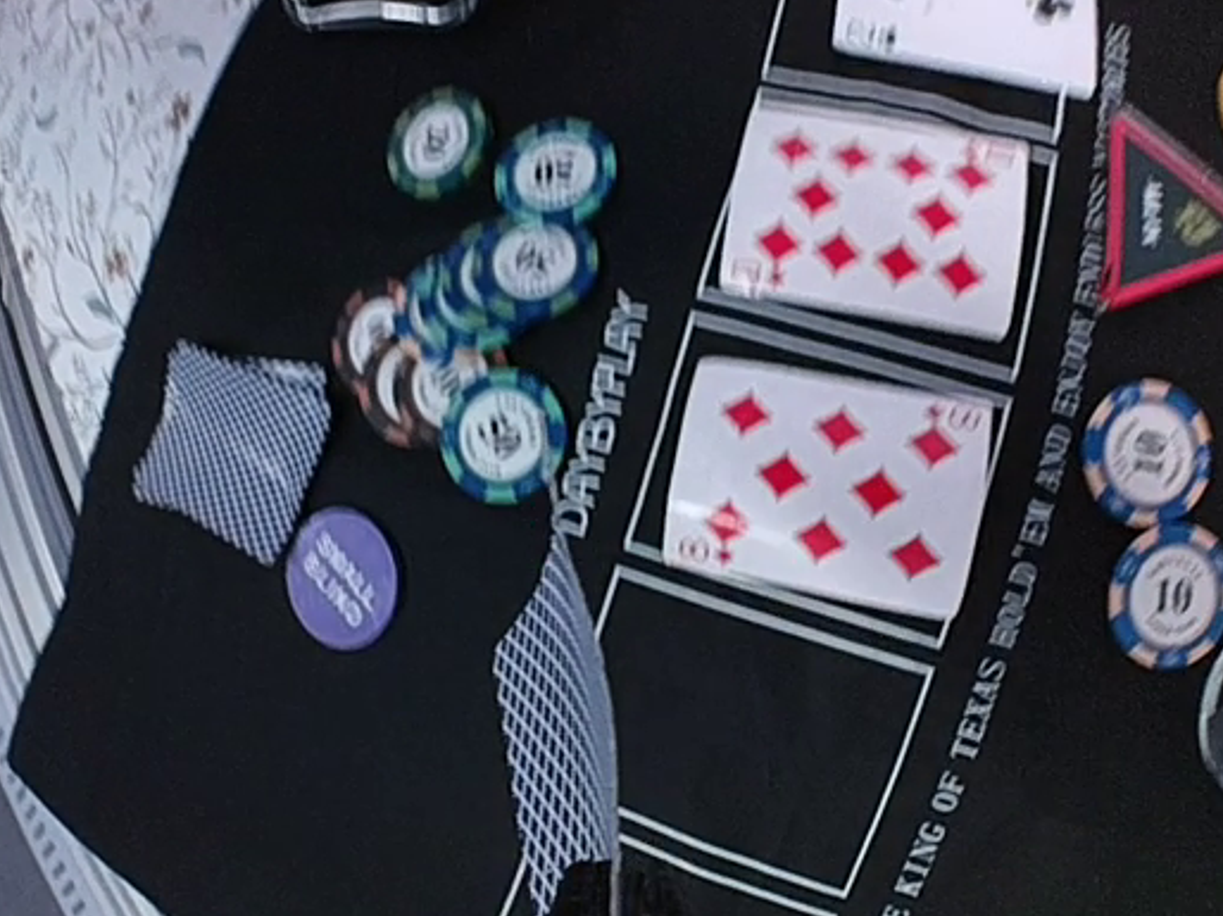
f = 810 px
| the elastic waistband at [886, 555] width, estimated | Not in this picture |
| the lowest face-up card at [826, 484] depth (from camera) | 213 millimeters |
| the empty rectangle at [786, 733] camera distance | 214 millimeters |
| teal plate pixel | Not in view |
